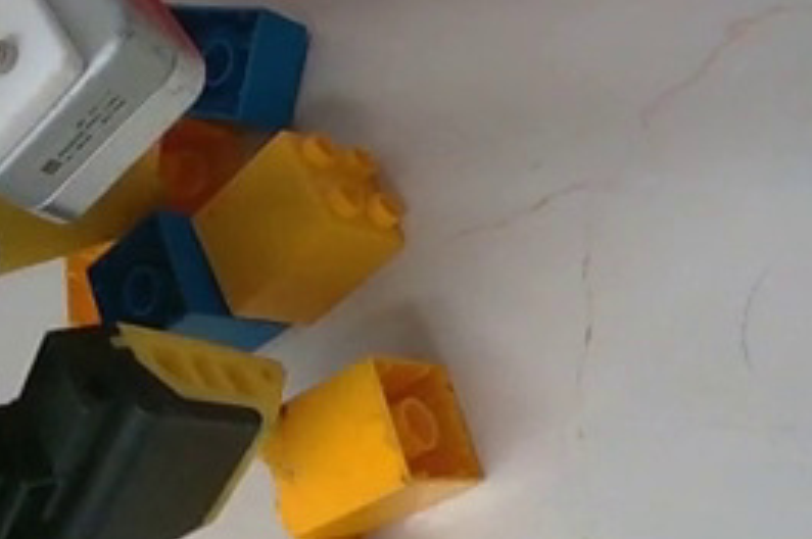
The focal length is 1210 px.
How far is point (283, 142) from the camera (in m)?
0.301
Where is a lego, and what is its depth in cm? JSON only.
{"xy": [375, 448], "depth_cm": 27.5}
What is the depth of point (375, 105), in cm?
32.9
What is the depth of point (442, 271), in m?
0.309
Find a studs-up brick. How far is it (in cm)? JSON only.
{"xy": [301, 228], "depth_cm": 29.6}
